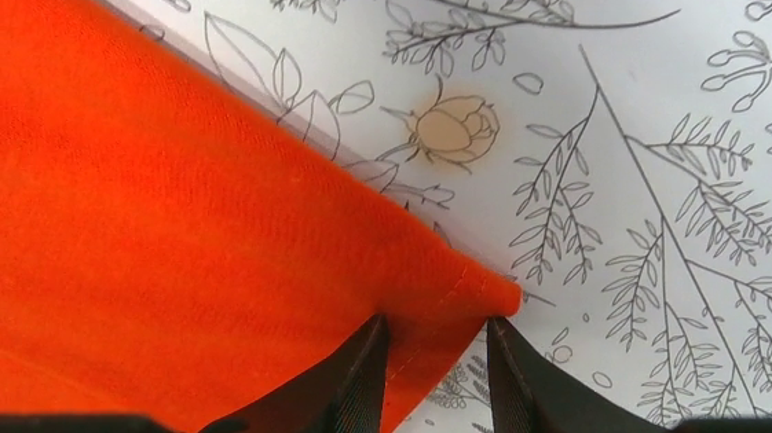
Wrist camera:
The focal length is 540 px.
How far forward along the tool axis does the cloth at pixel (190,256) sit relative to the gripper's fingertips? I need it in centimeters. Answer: 0.5cm.
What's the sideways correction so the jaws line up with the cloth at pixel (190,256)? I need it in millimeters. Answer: 62mm left.
